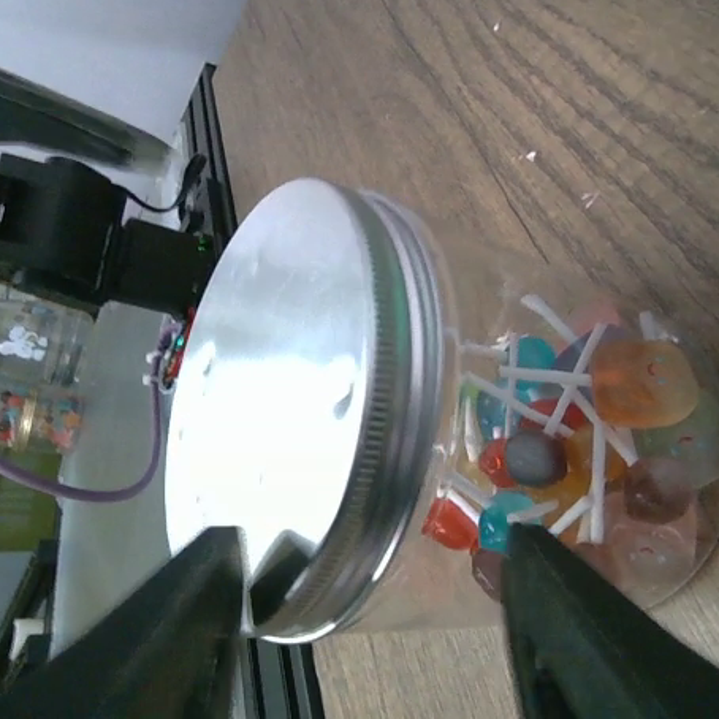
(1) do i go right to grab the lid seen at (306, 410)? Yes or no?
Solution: no
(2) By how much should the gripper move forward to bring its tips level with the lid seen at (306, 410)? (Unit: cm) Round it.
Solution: That'd be 1cm.
